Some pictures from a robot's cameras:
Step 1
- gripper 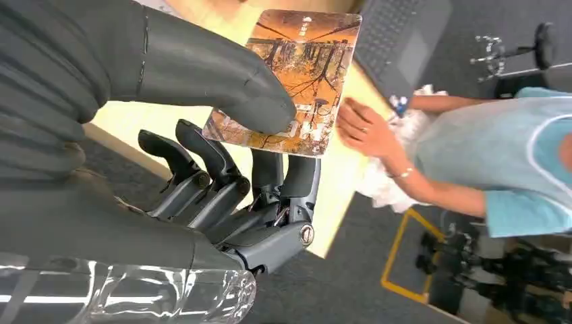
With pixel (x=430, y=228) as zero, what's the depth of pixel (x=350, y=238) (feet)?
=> Around -1.7 feet
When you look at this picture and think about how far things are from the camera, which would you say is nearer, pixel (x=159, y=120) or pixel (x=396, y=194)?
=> Pixel (x=159, y=120)
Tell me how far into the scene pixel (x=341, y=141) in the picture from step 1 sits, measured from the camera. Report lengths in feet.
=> Around 1.9 feet
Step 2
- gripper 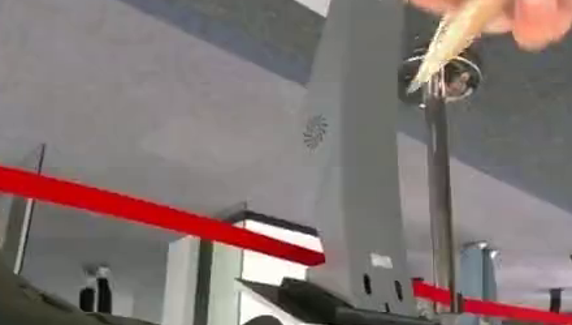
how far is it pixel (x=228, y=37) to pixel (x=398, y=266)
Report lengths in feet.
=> Around 3.5 feet
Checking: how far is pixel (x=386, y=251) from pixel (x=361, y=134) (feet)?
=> Around 1.0 feet
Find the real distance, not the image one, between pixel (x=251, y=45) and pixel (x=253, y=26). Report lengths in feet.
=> Around 0.3 feet
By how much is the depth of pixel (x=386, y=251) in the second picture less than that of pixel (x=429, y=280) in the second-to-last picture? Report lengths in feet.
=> 3.2 feet
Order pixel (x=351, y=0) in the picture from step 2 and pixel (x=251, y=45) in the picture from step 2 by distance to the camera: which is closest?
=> Pixel (x=351, y=0) in the picture from step 2
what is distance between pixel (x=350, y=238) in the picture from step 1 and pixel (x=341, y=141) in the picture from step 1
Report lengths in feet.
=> Around 4.2 feet
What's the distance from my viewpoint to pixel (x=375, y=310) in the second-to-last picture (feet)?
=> Around 6.4 feet
